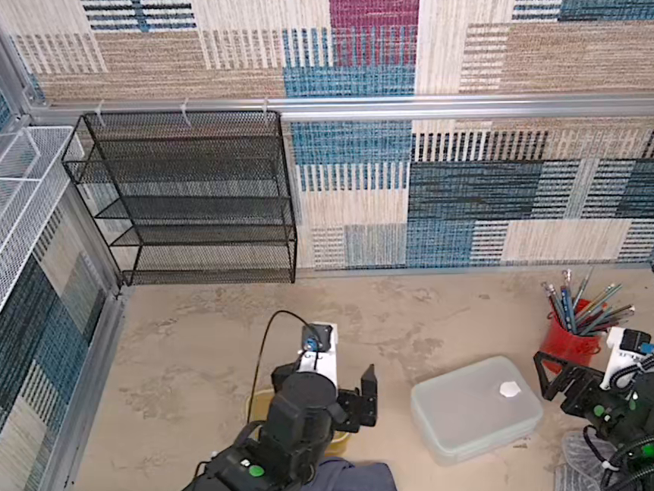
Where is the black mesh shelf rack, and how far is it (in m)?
(168, 196), 1.113 m
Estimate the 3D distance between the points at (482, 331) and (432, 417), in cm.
27.8
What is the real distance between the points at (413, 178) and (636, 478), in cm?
66.0
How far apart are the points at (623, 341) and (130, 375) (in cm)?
85.0
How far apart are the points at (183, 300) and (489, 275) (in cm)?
64.9
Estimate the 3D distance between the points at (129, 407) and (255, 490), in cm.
56.5
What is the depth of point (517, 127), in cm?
102.1
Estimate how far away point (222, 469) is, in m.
0.59
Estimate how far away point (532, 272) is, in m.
1.24
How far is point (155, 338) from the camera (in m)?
1.13
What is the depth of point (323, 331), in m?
0.67
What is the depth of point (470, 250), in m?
1.24
